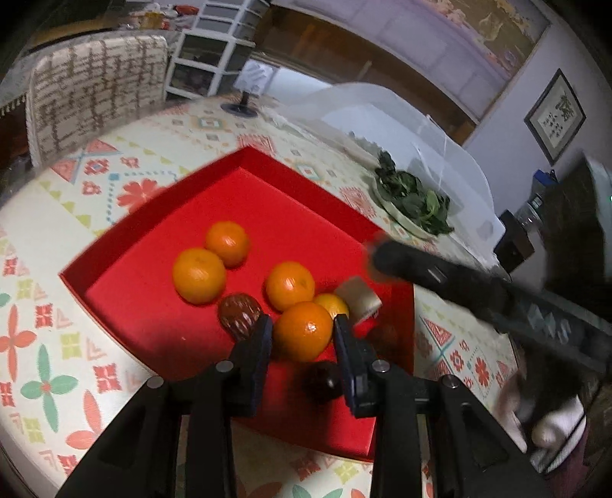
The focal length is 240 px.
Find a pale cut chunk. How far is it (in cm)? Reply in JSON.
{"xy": [359, 300], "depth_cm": 17.2}
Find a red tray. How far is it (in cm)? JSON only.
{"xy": [160, 245], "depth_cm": 15.5}
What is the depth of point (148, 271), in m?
0.138
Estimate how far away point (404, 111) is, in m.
0.468
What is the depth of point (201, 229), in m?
0.183
